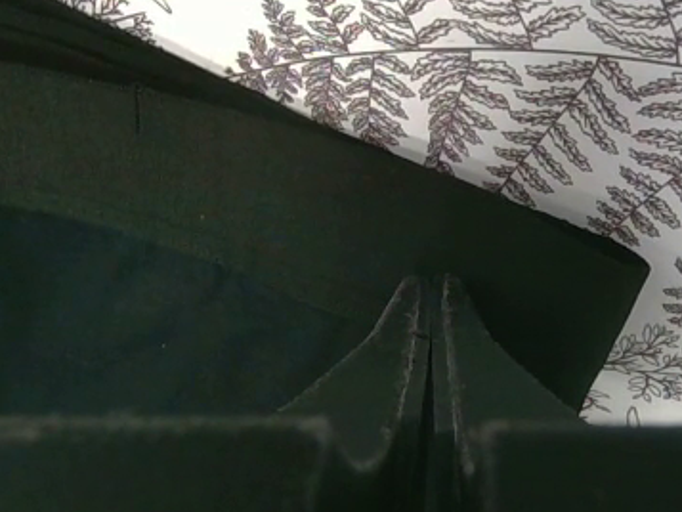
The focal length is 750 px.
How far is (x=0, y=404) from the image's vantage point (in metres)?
0.25

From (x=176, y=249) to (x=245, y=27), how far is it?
56 millimetres

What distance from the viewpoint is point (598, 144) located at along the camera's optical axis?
12.8 cm

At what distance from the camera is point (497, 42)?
128 millimetres

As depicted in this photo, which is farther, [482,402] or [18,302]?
[18,302]

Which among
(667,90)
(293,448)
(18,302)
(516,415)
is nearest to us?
(293,448)

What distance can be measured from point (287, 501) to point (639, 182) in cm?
11.1

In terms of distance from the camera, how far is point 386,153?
147 mm

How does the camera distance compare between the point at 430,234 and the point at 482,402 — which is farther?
the point at 430,234

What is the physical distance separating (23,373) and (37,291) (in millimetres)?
37

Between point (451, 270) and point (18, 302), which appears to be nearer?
point (451, 270)

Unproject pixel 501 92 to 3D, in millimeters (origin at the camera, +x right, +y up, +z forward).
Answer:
(29, 29, 132)

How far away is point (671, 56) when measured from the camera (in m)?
0.12

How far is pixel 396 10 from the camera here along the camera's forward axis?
0.438 feet

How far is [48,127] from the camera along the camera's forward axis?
0.576ft

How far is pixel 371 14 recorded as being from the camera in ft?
0.45

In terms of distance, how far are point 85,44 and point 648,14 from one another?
0.12 metres

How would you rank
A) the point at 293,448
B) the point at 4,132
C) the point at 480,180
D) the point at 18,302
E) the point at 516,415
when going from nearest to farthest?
1. the point at 293,448
2. the point at 516,415
3. the point at 480,180
4. the point at 4,132
5. the point at 18,302

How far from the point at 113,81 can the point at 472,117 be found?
0.08 metres

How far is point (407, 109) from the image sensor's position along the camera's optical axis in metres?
0.14

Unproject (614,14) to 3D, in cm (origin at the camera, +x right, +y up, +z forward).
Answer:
(4.5, 4.0, 11.6)

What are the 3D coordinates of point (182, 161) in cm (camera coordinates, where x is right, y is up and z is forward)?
(-3.4, 2.1, 16.7)

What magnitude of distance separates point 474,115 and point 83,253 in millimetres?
110
